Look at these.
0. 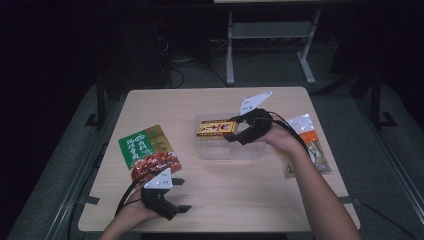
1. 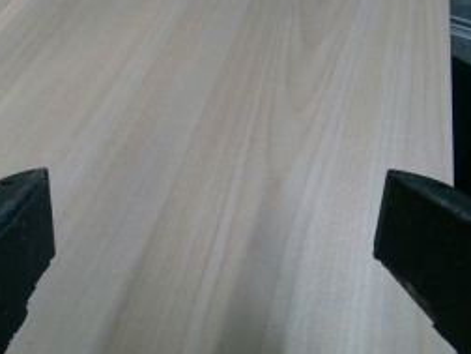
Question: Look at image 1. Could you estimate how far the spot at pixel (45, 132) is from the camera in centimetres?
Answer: 16

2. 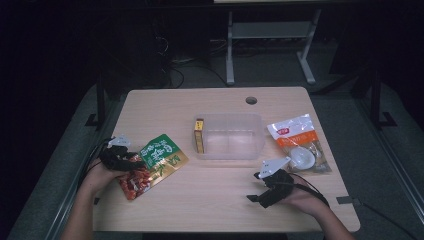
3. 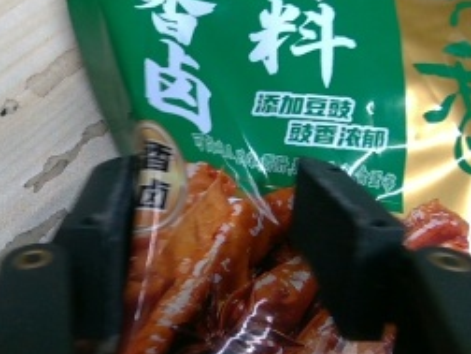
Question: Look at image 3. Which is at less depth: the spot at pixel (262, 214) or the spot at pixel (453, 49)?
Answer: spot at pixel (262, 214)

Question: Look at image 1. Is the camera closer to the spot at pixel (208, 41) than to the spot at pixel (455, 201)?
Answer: No.

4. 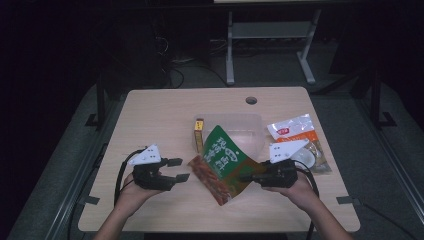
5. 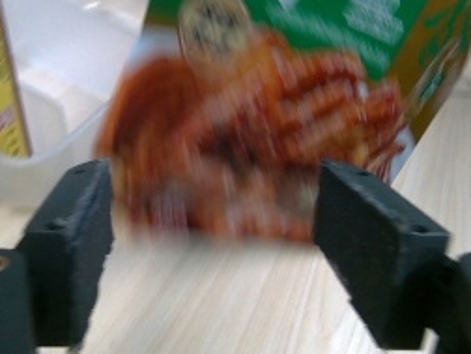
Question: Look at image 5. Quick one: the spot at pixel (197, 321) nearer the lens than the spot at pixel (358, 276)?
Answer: No.

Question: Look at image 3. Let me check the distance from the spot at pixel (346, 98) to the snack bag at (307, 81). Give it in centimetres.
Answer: 1

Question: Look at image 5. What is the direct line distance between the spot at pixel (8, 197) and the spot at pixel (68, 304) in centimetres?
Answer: 16

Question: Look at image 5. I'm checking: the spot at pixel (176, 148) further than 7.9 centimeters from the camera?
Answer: Yes.

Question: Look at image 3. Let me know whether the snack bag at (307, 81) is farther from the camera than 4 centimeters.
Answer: Yes.

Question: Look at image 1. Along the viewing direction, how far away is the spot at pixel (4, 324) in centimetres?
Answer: 7

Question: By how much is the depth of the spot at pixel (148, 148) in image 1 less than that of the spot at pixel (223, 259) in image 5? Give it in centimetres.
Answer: 7

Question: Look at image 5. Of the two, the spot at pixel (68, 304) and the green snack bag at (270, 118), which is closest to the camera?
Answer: spot at pixel (68, 304)

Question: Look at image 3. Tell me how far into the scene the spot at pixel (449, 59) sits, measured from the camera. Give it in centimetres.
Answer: 13

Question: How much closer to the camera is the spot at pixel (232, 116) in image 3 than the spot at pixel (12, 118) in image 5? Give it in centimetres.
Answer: 9

